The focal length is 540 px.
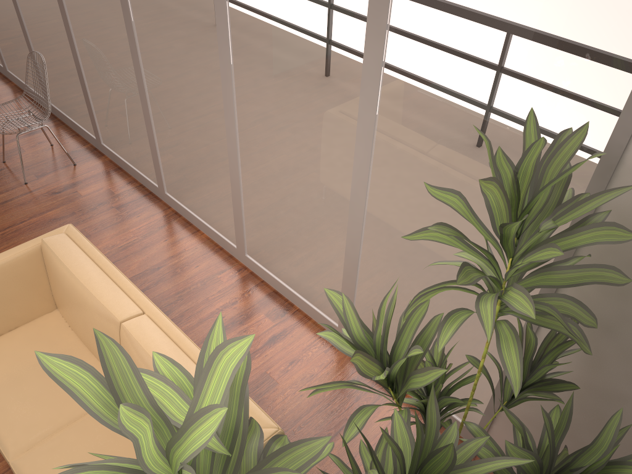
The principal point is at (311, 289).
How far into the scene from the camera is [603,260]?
1910mm

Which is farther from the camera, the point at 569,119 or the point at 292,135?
the point at 292,135

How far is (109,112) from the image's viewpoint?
14.6ft

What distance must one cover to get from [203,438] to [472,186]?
5.66 feet

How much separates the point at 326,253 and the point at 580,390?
1.49m

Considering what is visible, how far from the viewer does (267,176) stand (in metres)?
3.20

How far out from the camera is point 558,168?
1.48 metres

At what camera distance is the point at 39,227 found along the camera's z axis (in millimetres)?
4229

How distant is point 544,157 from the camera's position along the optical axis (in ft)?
5.11

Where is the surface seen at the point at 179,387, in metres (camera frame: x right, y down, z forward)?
(-0.28, 0.20, 1.14)

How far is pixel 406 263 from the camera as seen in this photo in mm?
2670

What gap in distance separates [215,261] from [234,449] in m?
2.93

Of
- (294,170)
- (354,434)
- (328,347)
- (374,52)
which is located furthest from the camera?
(328,347)

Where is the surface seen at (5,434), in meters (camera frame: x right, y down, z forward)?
(-1.42, 0.67, 2.51)

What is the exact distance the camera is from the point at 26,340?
2909 mm

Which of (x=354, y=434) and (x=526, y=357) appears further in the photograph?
(x=526, y=357)

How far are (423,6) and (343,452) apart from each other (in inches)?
84.9

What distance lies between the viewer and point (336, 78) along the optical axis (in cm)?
241

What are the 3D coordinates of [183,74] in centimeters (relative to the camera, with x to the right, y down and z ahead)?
(-78, -131, 333)

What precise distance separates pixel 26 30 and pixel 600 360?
5.32m

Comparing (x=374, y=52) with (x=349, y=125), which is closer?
(x=374, y=52)

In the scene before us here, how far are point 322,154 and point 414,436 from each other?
5.28 feet

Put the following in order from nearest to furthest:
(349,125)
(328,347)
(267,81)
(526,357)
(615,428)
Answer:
(615,428) < (526,357) < (349,125) < (267,81) < (328,347)
